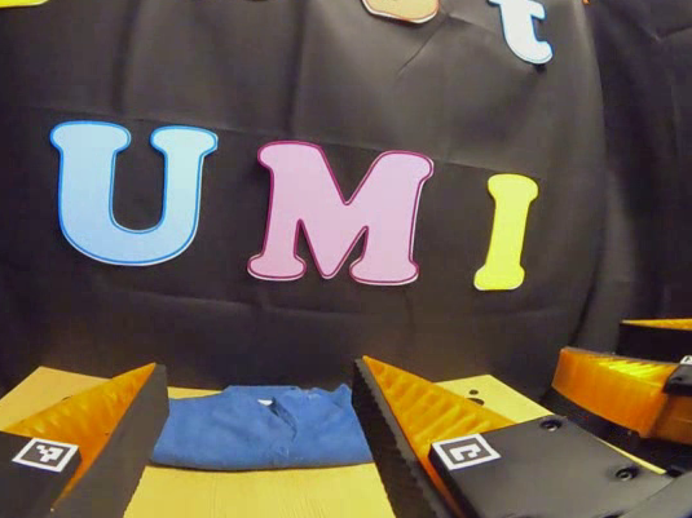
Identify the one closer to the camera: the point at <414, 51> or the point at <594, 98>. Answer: The closer one is the point at <414, 51>.
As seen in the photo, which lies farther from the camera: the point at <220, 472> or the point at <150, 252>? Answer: Farther: the point at <150, 252>
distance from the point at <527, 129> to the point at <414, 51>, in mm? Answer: approx 364 mm
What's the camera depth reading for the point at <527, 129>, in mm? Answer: About 924 mm from the camera.
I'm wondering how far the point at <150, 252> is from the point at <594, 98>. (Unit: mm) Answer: Approximately 1239 mm.
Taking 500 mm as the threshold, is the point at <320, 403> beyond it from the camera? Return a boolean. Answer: True
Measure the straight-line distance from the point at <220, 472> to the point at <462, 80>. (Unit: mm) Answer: My estimate is 984 mm.
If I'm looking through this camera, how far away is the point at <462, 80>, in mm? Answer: Roughly 826 mm from the viewpoint.
